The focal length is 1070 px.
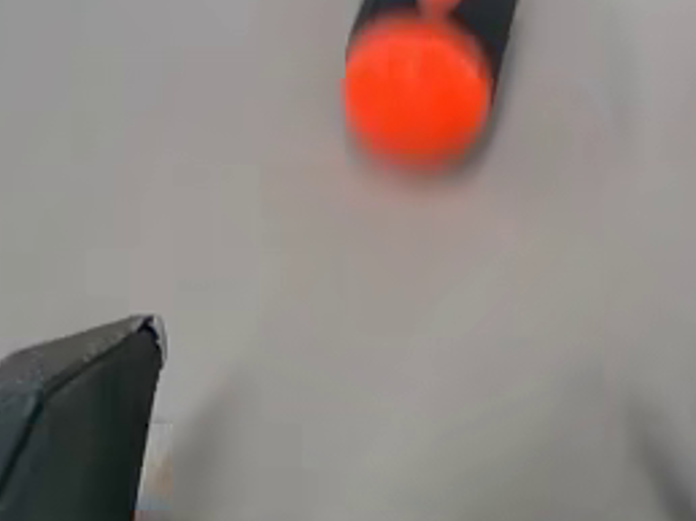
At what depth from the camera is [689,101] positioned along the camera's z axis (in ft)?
0.591

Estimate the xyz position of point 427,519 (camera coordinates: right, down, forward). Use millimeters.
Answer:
(10, 32, 129)

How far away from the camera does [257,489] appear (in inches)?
5.15

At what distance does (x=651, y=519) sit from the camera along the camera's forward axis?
129 mm

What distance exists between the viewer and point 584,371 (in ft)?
0.471

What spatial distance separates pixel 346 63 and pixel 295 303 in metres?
0.044

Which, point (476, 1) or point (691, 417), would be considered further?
point (476, 1)

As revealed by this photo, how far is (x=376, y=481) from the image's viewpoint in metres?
0.132

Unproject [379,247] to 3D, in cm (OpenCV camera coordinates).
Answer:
(0.5, -0.2, 15.6)

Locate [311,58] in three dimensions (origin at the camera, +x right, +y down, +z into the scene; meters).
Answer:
(-0.006, -0.034, 0.179)

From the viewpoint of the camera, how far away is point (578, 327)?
14.8 cm

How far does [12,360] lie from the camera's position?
0.089m

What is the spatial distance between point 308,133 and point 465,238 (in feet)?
0.101

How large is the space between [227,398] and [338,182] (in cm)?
4.1

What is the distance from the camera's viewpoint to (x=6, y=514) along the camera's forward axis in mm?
69

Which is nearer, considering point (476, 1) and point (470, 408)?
point (470, 408)

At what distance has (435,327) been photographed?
147 mm

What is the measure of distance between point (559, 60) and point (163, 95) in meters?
0.067

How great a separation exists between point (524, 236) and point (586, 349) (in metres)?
0.022

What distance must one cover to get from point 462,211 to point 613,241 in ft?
0.076
